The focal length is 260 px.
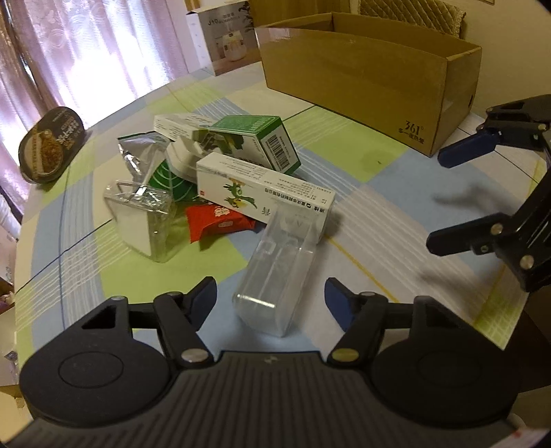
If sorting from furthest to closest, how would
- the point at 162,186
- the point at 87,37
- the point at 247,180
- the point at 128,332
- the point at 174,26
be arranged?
1. the point at 174,26
2. the point at 87,37
3. the point at 162,186
4. the point at 247,180
5. the point at 128,332

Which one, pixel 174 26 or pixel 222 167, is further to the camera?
pixel 174 26

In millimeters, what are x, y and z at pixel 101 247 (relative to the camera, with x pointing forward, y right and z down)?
(267, -209, 34)

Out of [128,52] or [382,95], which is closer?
[382,95]

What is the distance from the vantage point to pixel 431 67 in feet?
0.628

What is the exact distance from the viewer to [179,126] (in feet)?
1.013

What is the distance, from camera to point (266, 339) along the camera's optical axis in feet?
0.585

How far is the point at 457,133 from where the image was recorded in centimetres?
29.6

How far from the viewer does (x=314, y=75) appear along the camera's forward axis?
34.2 centimetres

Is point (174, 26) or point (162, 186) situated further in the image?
point (174, 26)

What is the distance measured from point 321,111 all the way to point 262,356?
0.382m

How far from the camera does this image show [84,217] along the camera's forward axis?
0.309 meters

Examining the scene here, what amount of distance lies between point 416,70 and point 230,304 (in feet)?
0.976

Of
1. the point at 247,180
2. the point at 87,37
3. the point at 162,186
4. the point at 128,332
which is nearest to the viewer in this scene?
the point at 128,332

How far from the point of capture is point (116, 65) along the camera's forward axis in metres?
1.036

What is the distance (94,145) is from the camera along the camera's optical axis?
1.502ft

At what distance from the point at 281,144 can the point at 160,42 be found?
141.5 centimetres

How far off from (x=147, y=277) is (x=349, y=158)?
0.259 metres

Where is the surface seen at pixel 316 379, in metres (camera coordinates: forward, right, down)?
(0.053, 0.011, 0.038)

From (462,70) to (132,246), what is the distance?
448 mm

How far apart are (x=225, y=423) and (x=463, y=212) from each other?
0.912ft

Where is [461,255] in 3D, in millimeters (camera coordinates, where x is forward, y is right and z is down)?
(187, 175, 33)

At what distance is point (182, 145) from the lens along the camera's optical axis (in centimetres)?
25.8
